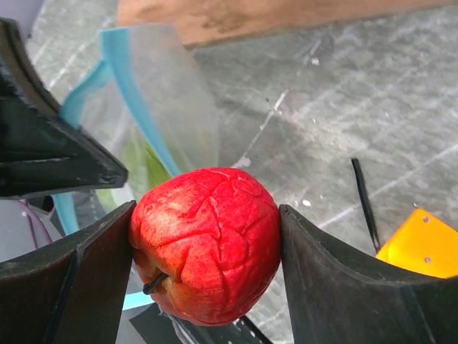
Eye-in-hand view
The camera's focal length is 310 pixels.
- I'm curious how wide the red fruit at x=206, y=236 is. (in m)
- I'd estimate 0.059 m.
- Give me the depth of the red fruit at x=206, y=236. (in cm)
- It's roughly 11.0 cm from the lens.
